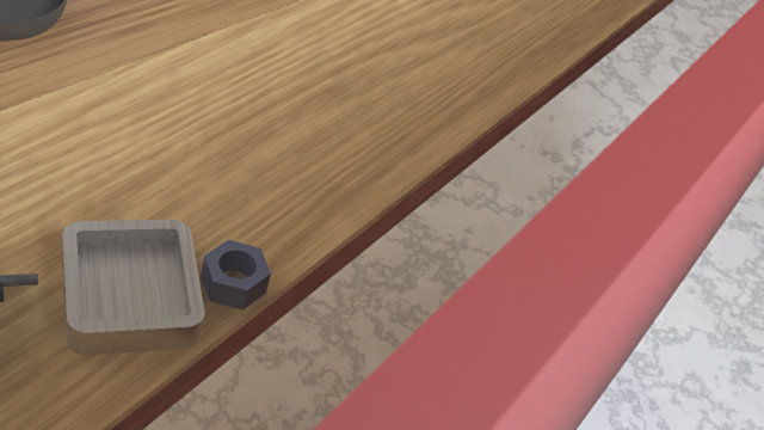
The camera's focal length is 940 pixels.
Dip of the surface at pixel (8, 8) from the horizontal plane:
0 degrees
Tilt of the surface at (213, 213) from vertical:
90 degrees
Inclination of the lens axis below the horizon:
43 degrees
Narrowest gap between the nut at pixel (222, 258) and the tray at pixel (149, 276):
5 millimetres
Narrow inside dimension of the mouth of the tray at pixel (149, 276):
53 millimetres
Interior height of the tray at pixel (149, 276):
11 millimetres
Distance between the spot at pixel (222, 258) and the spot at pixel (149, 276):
40 millimetres
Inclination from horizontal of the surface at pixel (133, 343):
90 degrees
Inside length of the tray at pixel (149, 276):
61 millimetres
